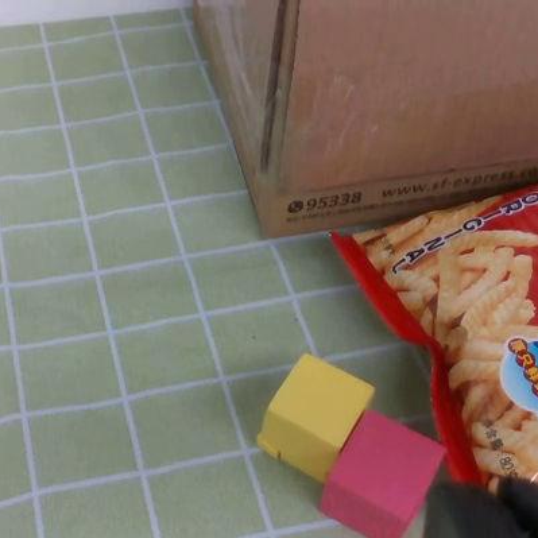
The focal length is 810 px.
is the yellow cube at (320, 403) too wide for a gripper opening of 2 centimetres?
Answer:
yes
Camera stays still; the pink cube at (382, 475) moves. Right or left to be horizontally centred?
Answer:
left
